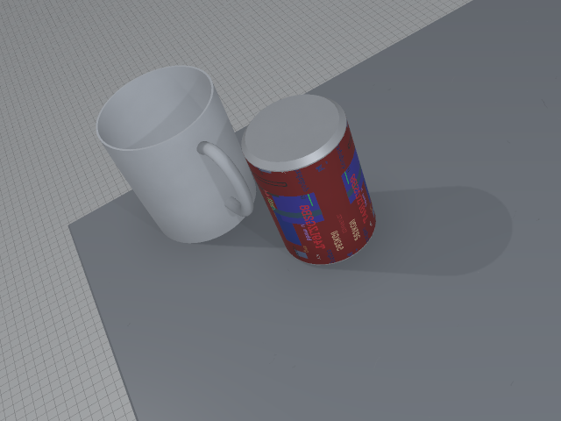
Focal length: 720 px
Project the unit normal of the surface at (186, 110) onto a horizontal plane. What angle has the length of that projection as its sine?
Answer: 89°
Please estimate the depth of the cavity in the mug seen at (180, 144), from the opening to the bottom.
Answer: 107mm
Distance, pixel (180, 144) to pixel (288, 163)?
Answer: 97mm
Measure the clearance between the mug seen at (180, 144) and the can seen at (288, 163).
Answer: 10mm
